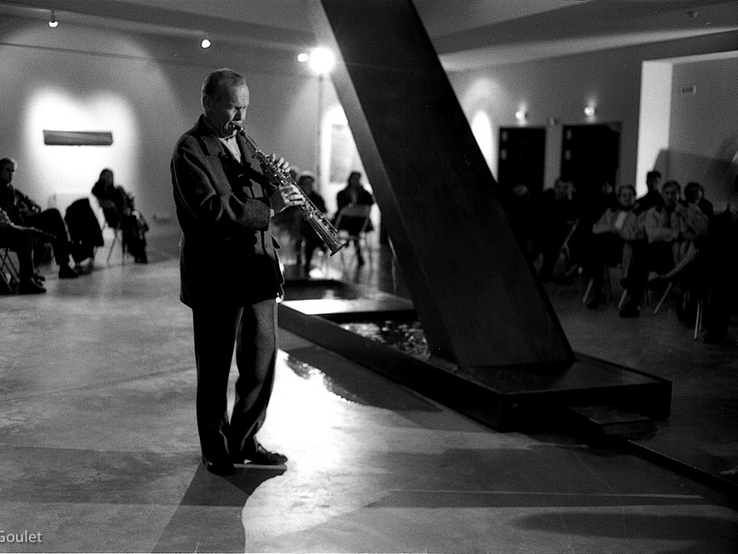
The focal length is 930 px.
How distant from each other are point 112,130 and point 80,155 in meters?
0.21

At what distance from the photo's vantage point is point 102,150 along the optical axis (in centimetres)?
451

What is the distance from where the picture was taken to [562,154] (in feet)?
41.1

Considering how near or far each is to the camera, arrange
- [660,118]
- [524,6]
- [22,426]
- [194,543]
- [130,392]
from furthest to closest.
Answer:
[660,118] > [524,6] > [130,392] > [22,426] > [194,543]

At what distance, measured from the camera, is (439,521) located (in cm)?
314

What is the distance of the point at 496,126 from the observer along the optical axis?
13.5 metres

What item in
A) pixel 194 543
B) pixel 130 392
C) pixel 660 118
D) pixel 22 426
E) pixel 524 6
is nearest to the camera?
pixel 194 543

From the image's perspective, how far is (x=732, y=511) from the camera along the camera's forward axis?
11.0 feet

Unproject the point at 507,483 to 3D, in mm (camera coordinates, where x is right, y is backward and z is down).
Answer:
(525, -3540, 780)

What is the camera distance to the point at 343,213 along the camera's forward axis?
9.65m

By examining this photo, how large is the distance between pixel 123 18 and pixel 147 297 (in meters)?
1.50

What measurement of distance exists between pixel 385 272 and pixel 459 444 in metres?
6.58

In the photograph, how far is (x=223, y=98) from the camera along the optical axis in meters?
3.37

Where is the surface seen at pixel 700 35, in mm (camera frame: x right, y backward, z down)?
(2758, -7796, -2010)

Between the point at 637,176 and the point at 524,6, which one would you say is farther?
the point at 637,176

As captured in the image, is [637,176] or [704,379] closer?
[704,379]

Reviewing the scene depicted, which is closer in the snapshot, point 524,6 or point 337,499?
point 337,499

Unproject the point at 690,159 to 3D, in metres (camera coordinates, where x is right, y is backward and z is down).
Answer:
(3.53, -10.28, -1.29)

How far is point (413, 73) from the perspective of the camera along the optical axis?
5135mm

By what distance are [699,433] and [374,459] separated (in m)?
1.60

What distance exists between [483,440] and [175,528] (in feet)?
5.16

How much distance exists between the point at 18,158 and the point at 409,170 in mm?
1941

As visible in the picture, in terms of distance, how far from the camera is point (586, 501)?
3366 millimetres
